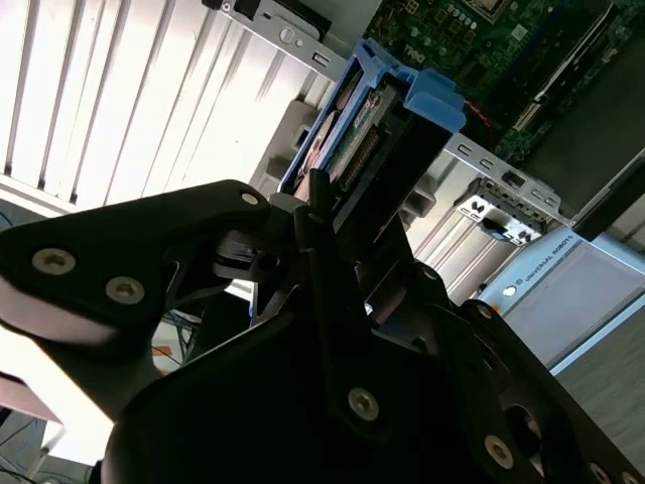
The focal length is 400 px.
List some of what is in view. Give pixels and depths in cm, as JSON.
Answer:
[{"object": "motherboard", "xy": [484, 41], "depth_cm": 40.0}, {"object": "disk", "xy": [358, 132], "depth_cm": 14.7}]

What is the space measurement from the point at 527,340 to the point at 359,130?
579 millimetres

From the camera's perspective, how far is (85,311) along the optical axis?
64 mm

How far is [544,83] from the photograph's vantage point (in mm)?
356

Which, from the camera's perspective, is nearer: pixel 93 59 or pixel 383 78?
pixel 383 78

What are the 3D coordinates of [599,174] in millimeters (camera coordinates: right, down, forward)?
(241, -56, 343)

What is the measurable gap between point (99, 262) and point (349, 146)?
10.2 cm

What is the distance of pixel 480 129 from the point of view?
0.41m

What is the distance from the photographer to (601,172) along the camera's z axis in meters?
0.34

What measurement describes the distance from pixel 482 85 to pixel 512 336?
1.254 ft

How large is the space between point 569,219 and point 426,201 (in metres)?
0.16

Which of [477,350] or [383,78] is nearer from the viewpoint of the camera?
[477,350]

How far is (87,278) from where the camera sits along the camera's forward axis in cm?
6.8

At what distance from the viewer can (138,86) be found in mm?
441

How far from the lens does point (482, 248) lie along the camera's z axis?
552 mm

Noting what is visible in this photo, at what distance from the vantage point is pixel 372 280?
0.447ft

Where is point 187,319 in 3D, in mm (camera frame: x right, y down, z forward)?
(-484, 287, 1439)

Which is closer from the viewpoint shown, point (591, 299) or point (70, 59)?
point (70, 59)
